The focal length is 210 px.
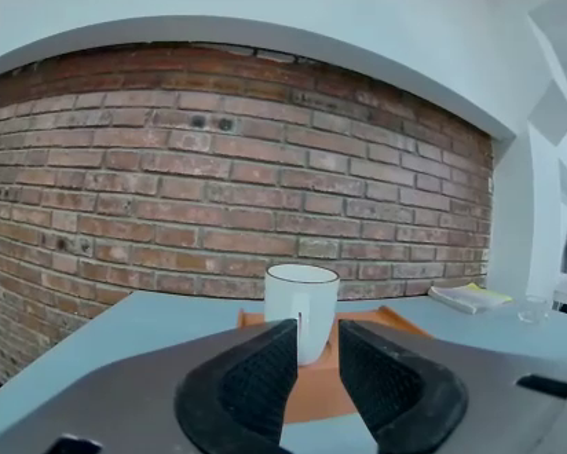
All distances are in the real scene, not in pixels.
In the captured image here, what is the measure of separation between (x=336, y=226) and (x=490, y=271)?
2.466 feet

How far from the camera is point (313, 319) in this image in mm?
176

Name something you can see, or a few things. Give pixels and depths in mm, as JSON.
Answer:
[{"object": "white cup", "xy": [303, 308], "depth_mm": 173}, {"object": "orange tray", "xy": [409, 322], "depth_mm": 247}]

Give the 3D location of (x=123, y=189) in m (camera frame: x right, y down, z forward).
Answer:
(-0.411, -0.093, 0.470)

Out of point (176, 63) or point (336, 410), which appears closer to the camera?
point (336, 410)

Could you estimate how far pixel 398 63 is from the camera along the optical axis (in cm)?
40.8

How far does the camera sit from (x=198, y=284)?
50.0cm

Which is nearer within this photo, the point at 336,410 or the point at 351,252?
the point at 336,410

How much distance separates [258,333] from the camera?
9.6 centimetres

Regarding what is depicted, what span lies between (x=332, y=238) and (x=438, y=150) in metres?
0.50

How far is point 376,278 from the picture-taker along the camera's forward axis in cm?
55.7

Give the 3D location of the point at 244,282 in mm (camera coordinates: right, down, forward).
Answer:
(-99, 139, 514)

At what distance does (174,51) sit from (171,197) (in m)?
0.43

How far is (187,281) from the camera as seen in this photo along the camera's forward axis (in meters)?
0.50

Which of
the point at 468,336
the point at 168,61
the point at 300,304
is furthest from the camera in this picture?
the point at 168,61

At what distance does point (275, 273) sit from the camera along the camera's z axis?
0.22 meters

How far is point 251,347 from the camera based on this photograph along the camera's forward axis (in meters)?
0.08

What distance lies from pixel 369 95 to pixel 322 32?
0.24 m
